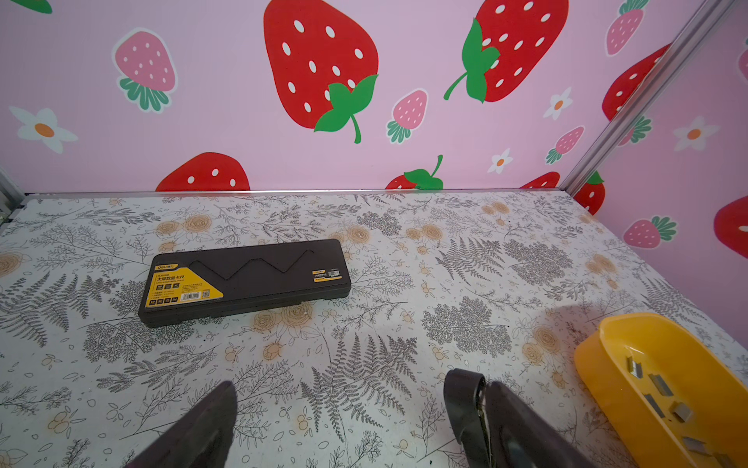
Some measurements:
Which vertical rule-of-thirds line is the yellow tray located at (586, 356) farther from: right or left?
left
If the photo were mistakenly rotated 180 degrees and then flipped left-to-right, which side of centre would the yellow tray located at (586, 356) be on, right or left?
right
